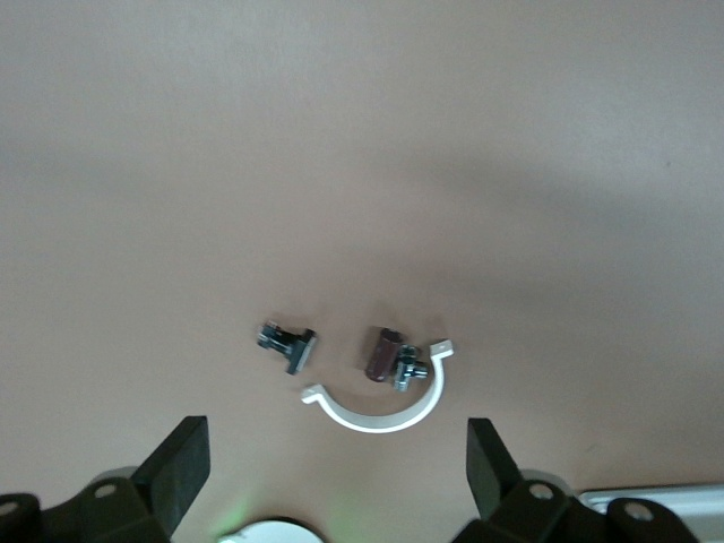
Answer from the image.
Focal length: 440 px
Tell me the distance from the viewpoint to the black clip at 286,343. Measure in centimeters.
53.2 centimeters
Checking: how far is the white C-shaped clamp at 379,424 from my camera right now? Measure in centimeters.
57.8 centimeters
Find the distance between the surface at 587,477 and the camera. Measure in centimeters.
62.5 centimeters
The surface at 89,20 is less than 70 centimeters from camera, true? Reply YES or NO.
YES
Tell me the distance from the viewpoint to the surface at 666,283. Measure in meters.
0.514 meters
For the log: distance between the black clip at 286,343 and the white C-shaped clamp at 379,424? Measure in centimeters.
16.8 centimeters
